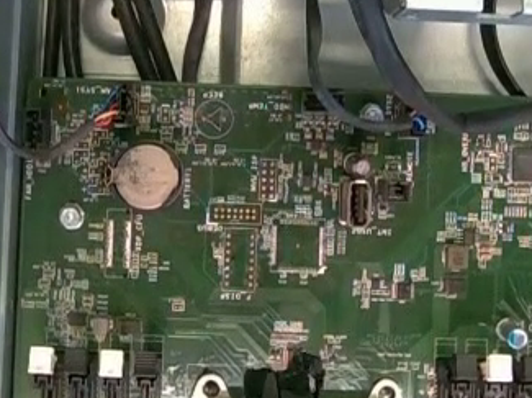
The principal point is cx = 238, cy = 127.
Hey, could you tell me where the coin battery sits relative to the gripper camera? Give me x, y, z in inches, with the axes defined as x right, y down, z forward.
[-1.1, 0.5, 8.0]

